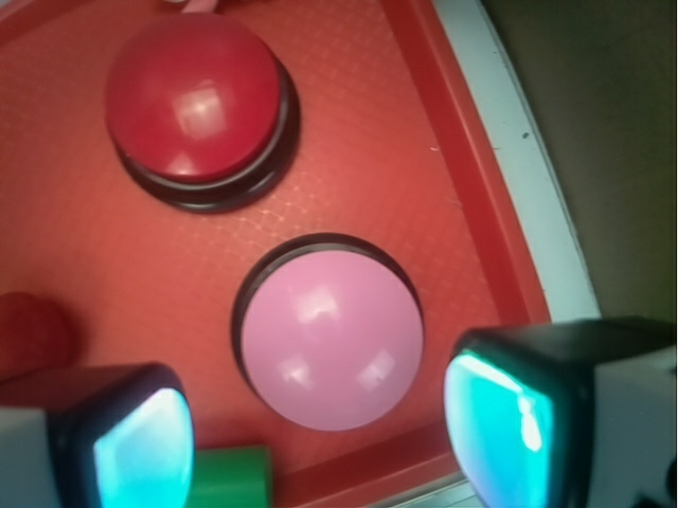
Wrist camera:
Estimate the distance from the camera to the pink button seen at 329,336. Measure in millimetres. 133 mm
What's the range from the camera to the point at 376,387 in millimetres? 135 mm
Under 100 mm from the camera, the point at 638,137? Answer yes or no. no
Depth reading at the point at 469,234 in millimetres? 175 mm
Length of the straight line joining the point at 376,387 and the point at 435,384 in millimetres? 53 mm
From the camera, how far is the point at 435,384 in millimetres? 172 mm
